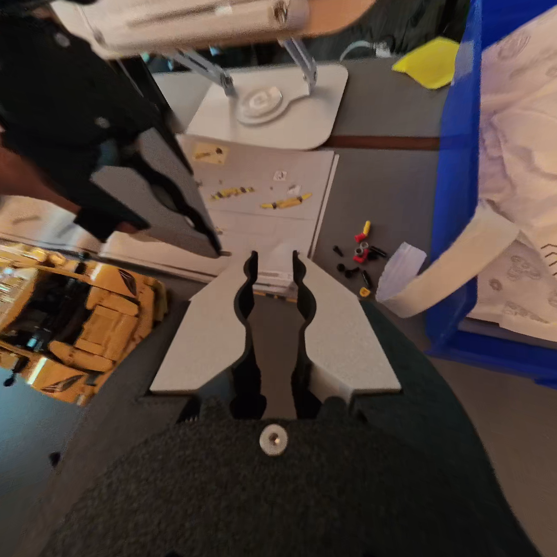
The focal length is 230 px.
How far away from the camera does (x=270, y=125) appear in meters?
0.326

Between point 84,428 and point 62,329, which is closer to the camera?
point 84,428

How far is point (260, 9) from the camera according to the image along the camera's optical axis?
0.555 ft

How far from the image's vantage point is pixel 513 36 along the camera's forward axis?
0.187 meters

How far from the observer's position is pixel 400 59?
321mm

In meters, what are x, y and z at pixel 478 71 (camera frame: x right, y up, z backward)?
(0.129, 0.133, -0.150)

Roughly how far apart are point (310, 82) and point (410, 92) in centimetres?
12.8

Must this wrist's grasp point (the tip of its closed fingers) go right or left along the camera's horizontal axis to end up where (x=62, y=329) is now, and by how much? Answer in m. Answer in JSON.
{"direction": "left", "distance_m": 0.206}

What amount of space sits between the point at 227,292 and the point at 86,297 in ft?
0.708

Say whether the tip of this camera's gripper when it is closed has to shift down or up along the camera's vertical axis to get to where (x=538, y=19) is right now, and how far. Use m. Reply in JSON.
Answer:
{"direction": "up", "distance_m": 0.181}

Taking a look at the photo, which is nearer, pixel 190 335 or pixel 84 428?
pixel 84 428

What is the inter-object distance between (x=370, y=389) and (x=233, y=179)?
0.295m

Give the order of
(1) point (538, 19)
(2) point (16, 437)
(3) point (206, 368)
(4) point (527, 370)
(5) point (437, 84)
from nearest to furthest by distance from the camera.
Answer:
(3) point (206, 368) < (4) point (527, 370) < (1) point (538, 19) < (2) point (16, 437) < (5) point (437, 84)

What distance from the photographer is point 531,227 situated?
136 mm

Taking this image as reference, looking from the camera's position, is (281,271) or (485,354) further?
(281,271)

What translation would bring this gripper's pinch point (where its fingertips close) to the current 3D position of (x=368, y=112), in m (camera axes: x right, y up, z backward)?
(0.116, 0.198, -0.147)

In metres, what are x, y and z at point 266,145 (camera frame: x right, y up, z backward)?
(-0.016, 0.179, -0.314)

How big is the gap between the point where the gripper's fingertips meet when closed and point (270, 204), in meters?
0.144

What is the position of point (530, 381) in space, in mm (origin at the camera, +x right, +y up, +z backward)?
(178, -73, -165)

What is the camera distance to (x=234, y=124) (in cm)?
34.5

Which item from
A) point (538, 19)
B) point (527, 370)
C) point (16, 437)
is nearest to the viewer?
point (527, 370)

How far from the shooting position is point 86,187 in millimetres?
135

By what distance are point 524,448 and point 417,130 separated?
0.308m

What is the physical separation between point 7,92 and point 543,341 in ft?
1.041

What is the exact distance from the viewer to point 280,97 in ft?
1.090

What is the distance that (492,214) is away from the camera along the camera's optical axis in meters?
0.113

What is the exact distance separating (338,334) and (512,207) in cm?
15.8
